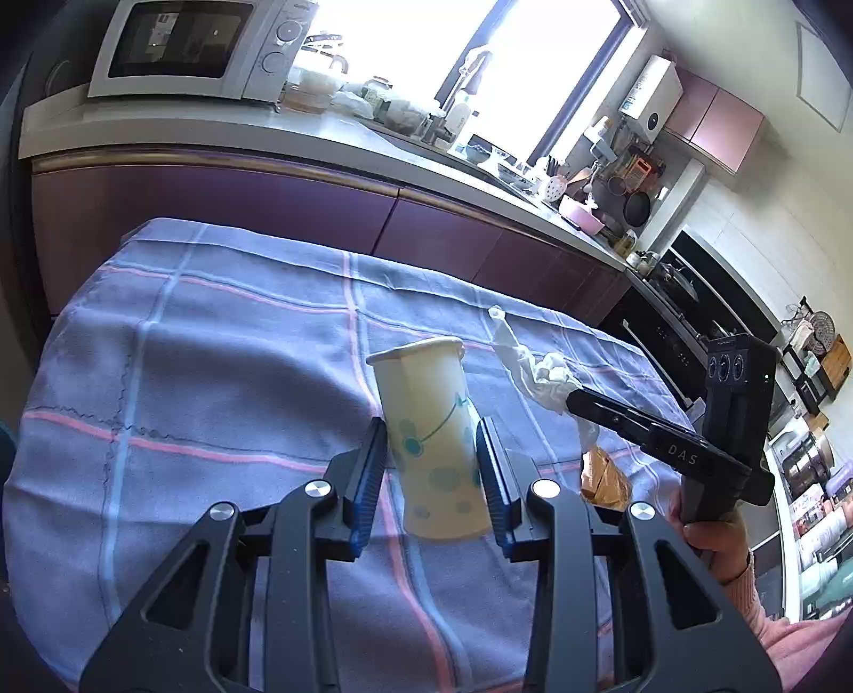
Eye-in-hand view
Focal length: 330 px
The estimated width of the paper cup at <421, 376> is 3.0 cm.
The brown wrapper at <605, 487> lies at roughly 26.6 cm from the camera.
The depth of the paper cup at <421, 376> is 11.3 cm.
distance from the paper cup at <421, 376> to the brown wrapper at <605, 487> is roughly 26.5 cm
